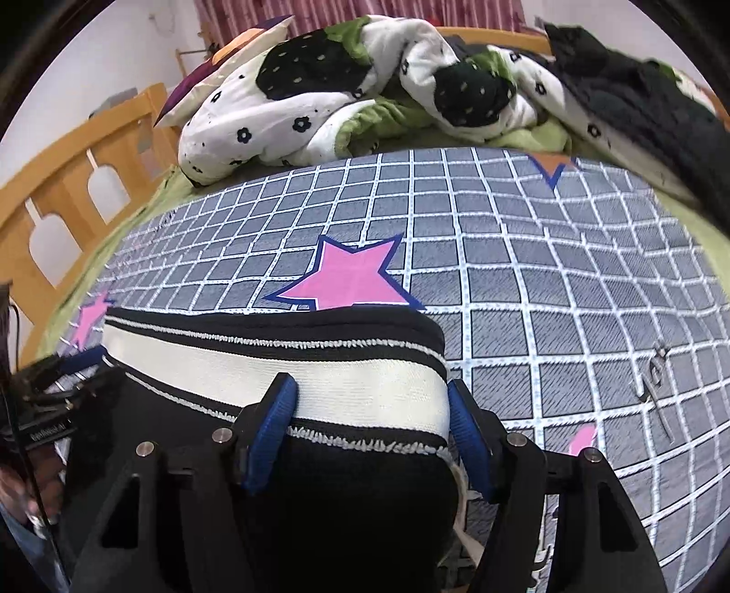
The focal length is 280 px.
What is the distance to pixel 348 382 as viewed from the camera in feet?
0.346

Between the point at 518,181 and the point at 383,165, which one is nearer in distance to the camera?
the point at 518,181

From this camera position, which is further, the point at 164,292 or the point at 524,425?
the point at 164,292

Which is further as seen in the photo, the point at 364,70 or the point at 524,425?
the point at 364,70

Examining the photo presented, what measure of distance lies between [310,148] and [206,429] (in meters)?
0.389

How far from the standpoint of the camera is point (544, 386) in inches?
5.46

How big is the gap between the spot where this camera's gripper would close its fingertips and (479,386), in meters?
0.064

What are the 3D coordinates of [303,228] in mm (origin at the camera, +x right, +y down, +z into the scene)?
(-72, -88, 286)

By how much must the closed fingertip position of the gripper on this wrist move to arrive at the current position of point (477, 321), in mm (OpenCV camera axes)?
(68, -30, 45)

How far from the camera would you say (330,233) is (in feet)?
0.879

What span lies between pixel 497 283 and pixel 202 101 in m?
0.612

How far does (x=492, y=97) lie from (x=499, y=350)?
0.378m

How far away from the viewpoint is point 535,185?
0.846 ft

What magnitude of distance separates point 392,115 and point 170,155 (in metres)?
0.872

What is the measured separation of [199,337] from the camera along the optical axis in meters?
0.139

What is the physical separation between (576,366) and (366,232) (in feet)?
0.680

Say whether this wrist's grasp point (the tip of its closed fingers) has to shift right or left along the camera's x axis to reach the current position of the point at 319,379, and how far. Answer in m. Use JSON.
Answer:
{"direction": "left", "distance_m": 0.022}

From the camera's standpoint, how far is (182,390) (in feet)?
0.391

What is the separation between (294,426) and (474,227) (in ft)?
0.713

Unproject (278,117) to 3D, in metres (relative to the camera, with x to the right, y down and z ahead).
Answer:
(-0.133, -0.281, 0.323)

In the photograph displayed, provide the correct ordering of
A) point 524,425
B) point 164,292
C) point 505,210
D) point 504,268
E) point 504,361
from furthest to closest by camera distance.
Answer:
point 164,292, point 505,210, point 504,268, point 504,361, point 524,425

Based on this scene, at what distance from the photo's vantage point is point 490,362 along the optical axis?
0.510ft

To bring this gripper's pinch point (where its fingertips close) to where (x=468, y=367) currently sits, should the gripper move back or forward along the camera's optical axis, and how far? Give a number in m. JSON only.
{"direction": "forward", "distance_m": 0.027}

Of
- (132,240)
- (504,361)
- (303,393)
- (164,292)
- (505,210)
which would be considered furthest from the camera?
(132,240)

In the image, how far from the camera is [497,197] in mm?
257

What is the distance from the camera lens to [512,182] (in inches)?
10.56

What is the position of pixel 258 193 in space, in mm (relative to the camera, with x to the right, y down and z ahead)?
(-162, -170, 361)
